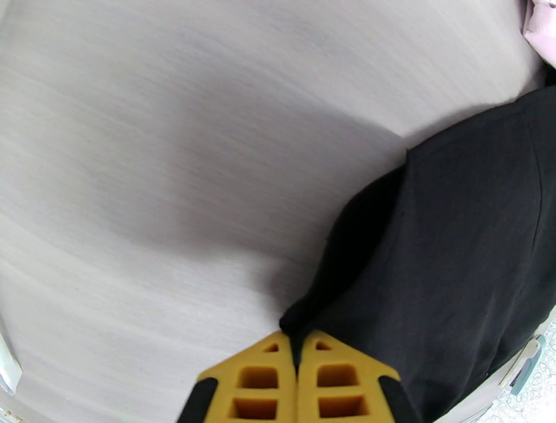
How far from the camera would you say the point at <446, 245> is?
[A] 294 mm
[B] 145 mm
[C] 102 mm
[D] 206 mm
B
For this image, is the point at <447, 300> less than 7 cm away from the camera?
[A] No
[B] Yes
A
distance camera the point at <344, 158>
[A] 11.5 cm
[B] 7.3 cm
A
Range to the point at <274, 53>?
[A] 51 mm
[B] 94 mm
B
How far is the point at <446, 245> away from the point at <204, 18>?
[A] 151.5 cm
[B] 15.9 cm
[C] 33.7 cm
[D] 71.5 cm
B
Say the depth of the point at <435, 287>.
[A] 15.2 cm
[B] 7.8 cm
A
